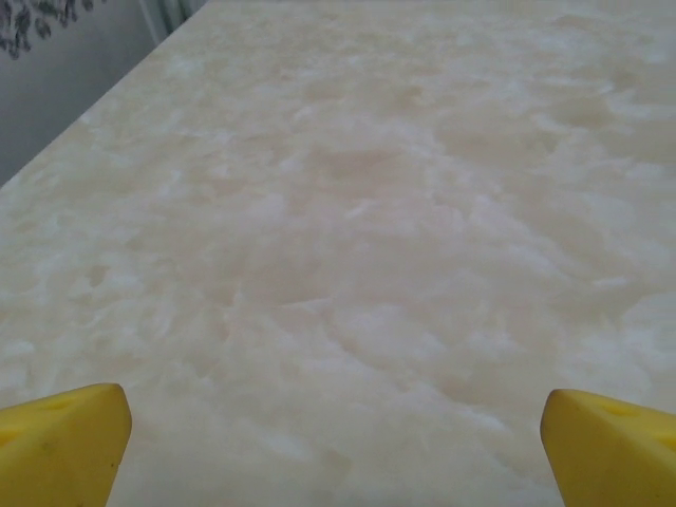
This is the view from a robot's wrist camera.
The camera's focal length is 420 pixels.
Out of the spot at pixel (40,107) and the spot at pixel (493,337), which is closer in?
The spot at pixel (493,337)
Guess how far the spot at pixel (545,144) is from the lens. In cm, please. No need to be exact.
Roughly 24 centimetres
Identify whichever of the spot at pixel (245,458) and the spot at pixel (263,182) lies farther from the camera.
The spot at pixel (263,182)
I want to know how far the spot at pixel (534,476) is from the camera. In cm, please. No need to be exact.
Roughly 13 centimetres
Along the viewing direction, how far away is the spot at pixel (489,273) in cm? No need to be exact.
Roughly 19 centimetres
